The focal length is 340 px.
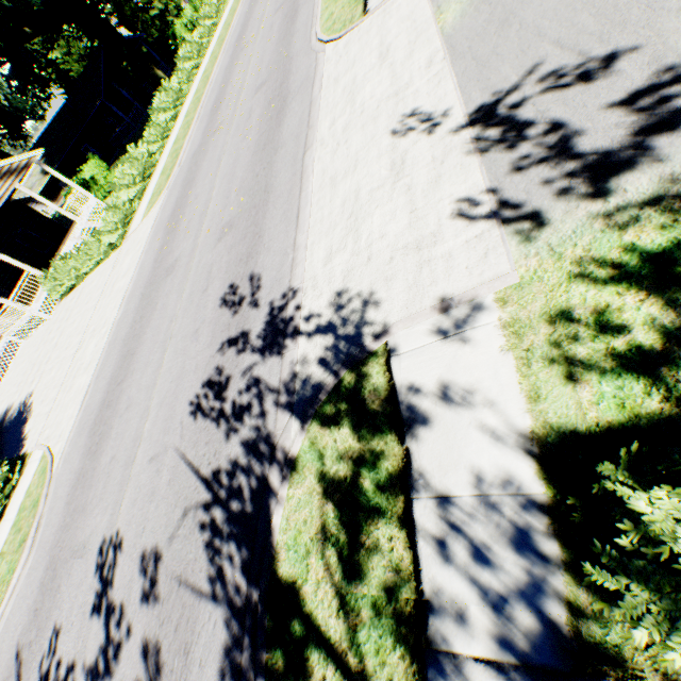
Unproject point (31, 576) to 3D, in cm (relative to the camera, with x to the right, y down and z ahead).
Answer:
(-743, 566, 818)

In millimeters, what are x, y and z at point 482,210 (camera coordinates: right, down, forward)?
(1882, -1727, 4512)

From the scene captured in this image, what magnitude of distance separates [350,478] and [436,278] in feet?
8.95

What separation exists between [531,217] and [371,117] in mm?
4746

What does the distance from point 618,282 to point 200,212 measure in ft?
39.0

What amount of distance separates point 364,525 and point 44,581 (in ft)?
28.7

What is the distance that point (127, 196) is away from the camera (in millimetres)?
17906

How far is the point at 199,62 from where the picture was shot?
85.0ft

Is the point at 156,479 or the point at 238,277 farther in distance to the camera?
the point at 238,277

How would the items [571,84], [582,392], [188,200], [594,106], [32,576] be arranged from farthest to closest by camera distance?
[188,200], [32,576], [571,84], [594,106], [582,392]

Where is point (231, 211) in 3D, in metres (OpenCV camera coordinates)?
(-3.19, -3.78, 9.96)

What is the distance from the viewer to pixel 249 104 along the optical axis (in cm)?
1348

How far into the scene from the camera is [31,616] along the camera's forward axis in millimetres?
7355

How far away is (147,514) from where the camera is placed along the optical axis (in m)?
6.30

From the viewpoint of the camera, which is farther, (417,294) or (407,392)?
(417,294)

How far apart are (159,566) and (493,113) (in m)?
8.83

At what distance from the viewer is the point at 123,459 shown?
7.71 m

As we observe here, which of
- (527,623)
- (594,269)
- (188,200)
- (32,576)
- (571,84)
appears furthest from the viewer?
(188,200)

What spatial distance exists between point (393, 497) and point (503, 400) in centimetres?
151

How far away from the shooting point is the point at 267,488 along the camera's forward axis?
15.6ft

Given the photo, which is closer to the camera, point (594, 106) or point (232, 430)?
point (594, 106)

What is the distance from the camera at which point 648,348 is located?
288 cm

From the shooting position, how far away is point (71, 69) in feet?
157
